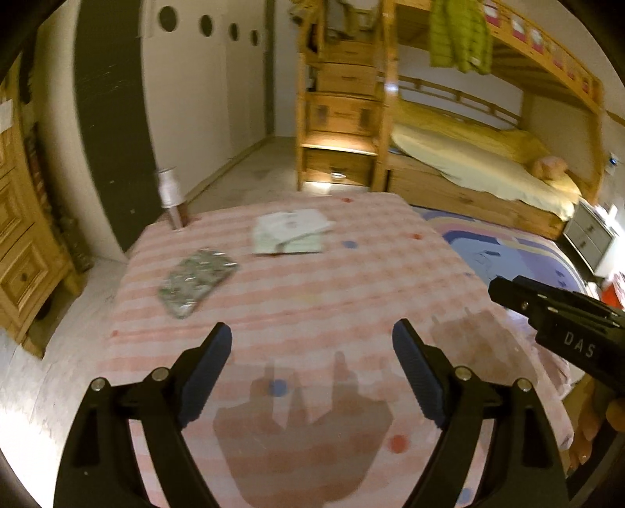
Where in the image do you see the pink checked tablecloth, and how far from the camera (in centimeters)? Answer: column 351, row 296, 22.9 centimeters
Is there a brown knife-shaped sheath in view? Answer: No.
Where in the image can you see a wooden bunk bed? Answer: column 468, row 164
